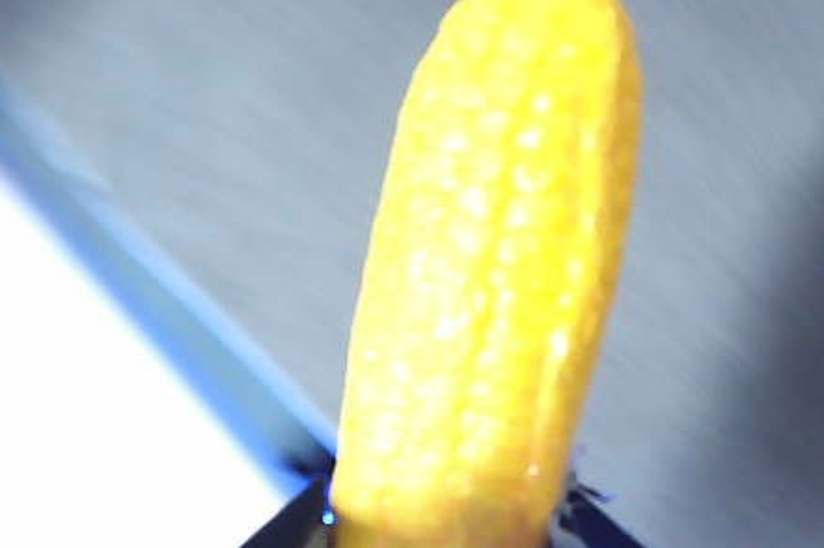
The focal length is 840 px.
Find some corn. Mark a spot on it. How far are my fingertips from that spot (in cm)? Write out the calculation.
Where the fingertips would meet: at (441, 500), depth ≈ 13.4 cm
Corn: at (483, 323), depth ≈ 11.4 cm
Ahead = object depth - fingertip depth = 11.4 - 13.4 = -2.0 cm
Right of the fingertips ≈ 0.6 cm
Down from the fingertips ≈ -2.8 cm
Distance = √(ahead² + right² + down²) = √((-2.0)² + 0.6² + (-2.8)²) = 3.5 cm
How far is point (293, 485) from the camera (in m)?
0.292
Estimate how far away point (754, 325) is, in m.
0.245
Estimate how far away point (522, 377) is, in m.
0.116
